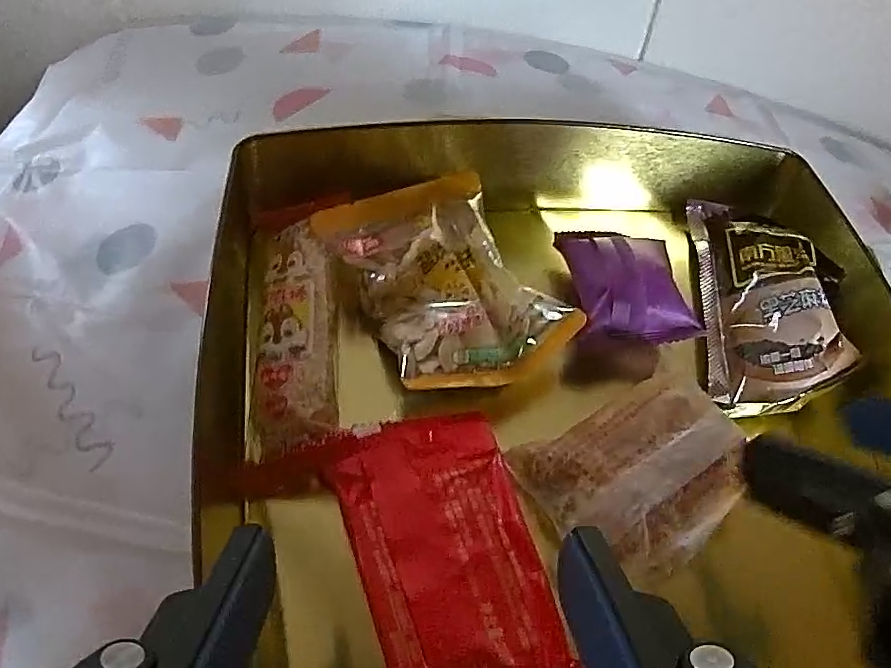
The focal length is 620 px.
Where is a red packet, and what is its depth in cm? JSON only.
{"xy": [482, 667], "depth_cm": 15.5}
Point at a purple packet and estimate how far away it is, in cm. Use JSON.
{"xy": [627, 293], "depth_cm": 22.7}
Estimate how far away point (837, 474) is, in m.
0.106
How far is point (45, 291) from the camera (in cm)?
23.7
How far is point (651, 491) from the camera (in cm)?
17.7
